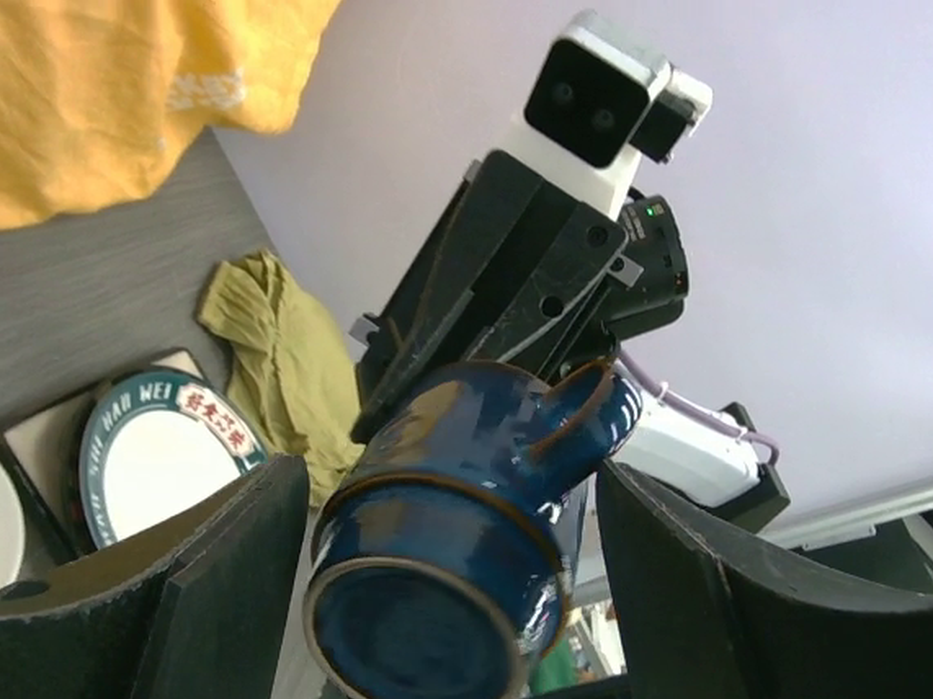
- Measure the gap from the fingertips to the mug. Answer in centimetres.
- Approx. 3.5 cm.
